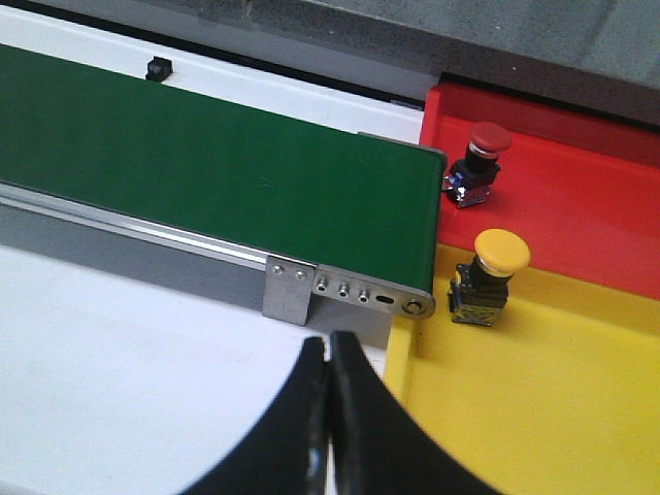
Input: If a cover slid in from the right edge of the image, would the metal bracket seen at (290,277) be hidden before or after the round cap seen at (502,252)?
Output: after
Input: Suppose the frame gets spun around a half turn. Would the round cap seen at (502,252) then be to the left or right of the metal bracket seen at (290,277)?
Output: left
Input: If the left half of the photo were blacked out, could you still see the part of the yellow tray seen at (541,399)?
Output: yes
